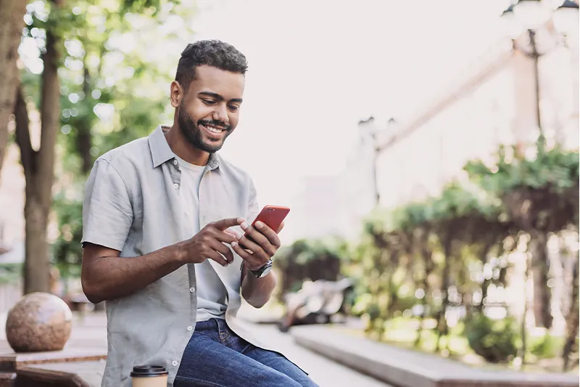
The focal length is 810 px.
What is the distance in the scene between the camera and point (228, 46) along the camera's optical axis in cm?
322

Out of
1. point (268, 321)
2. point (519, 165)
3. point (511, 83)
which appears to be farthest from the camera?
point (511, 83)

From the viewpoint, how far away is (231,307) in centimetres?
326

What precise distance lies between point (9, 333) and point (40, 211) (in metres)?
5.08

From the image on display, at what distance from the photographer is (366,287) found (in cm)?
1706

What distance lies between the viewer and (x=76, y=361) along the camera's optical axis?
652 cm

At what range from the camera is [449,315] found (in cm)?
1358

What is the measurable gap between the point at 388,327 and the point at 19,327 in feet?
36.6

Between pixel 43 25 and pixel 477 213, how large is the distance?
21.6 feet

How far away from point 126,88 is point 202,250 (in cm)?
1677

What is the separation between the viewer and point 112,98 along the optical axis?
55.4 ft

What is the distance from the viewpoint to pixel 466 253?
42.9ft

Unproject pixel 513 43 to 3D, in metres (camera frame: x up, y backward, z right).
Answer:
(2.53, -13.61, 3.77)

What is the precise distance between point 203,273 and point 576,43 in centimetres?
1766

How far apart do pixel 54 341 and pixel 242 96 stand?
4280 millimetres

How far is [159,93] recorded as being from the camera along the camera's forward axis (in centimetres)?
1984

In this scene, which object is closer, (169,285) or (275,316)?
(169,285)

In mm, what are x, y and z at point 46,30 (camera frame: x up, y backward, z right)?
(1989, -9852, -2966)

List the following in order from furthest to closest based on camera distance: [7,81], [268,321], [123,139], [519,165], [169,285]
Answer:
[268,321], [123,139], [519,165], [7,81], [169,285]

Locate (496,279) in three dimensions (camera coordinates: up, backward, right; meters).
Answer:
(-1.31, -12.35, 3.16)

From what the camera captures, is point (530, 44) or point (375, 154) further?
point (375, 154)

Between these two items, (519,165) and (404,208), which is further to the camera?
(404,208)

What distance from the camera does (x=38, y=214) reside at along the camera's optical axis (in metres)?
11.5
